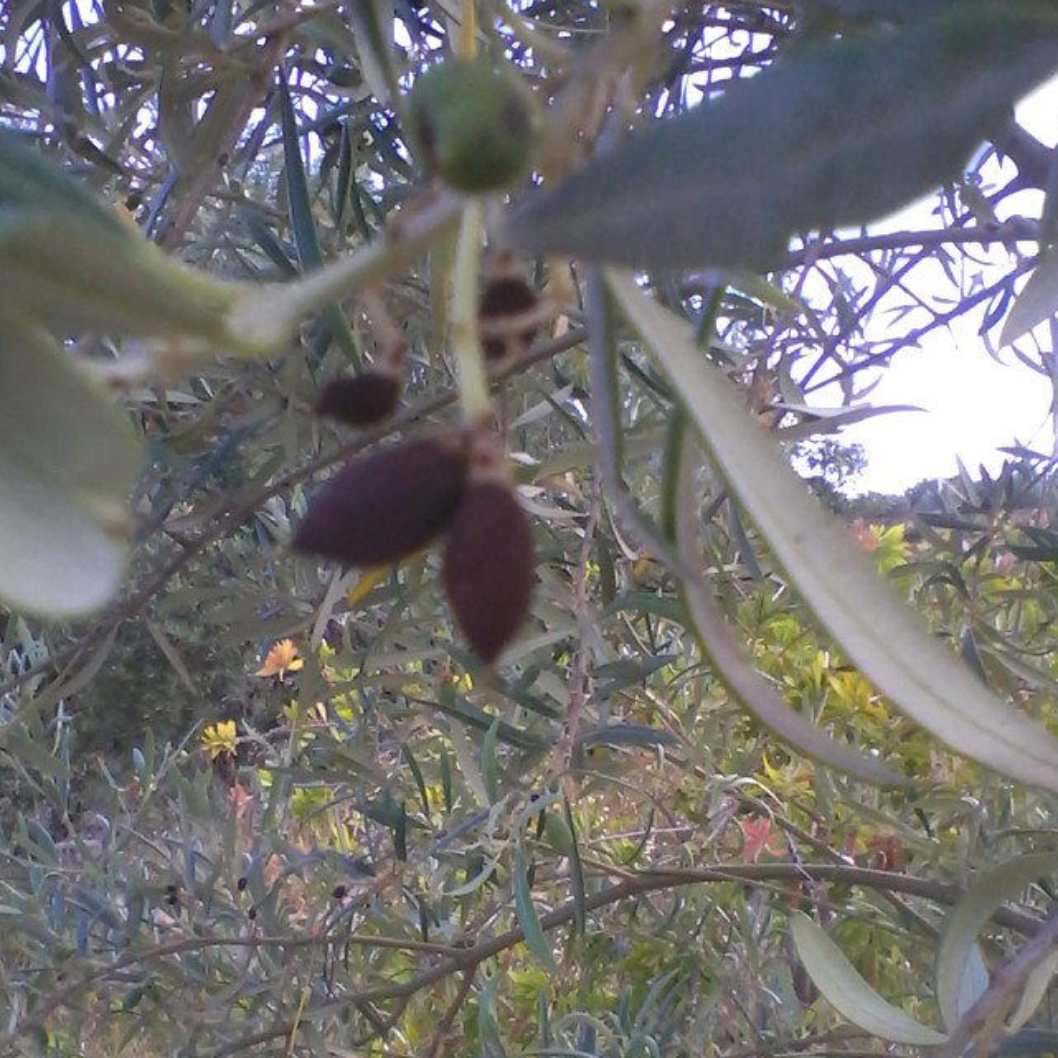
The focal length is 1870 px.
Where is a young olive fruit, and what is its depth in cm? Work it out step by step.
Position in the image: (471, 124)
Edge pixels: (433, 65), (512, 182)
Size in pixels = √((512 − 433)² + (182 − 65)²) = 141 px
Physical size ≈ 1.2 cm
Depth = focal length × physical size / size in pixels = 1870 × 1.2 / 141 = 15.9 cm
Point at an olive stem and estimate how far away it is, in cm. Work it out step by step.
Position in the image: (469, 319)
Edge pixels: (466, 205), (471, 425)
Size in pixels = √((471 − 466)² + (425 − 205)²) = 220 px
Physical size ≈ 1.8 cm
Depth = focal length × physical size / size in pixels = 1870 × 1.8 / 220 = 15.3 cm
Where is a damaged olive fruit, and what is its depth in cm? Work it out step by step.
Position in the image: (489, 566)
Edge pixels: (489, 664), (491, 481)
Size in pixels = √((491 − 489)² + (664 − 481)²) = 183 px
Physical size ≈ 1.6 cm
Depth = focal length × physical size / size in pixels = 1870 × 1.6 / 183 = 16.3 cm
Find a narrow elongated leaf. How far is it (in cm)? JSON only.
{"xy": [802, 146], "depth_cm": 15.6}
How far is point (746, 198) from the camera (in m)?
0.15
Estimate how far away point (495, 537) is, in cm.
15.7
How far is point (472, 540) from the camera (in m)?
0.16
